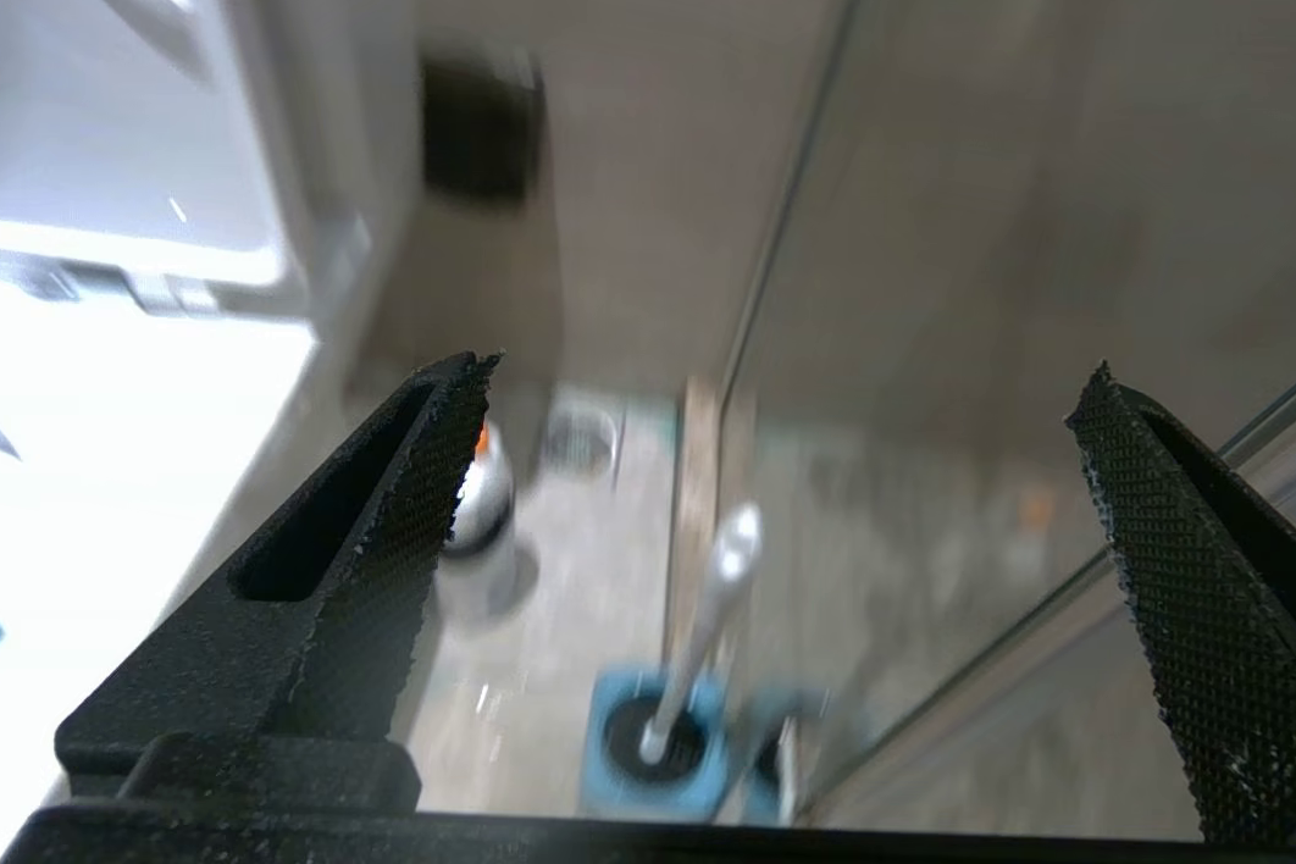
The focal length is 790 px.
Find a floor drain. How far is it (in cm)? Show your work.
Location: (582, 432)
Edge pixels: (545, 437), (613, 447)
Size in the image = sqrt((613 - 545)^2 + (447 - 437)^2) = 69 px
True size ≈ 8.2 cm
Distance = focal length * true size / size in the image = 790 * 8.2 / 69 = 93.9 cm
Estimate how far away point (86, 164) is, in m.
0.366
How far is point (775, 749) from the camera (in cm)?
45.1
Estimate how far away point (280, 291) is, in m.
0.421
